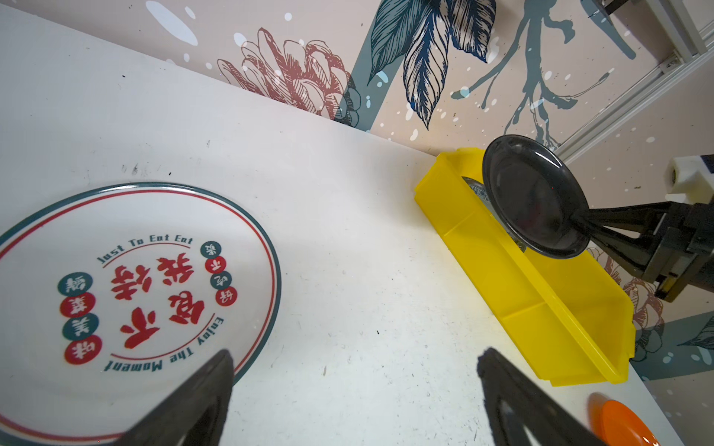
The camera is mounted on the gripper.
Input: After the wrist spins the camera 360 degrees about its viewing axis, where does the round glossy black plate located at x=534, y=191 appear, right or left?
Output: Right.
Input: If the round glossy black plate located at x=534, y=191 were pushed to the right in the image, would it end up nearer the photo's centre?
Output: No.
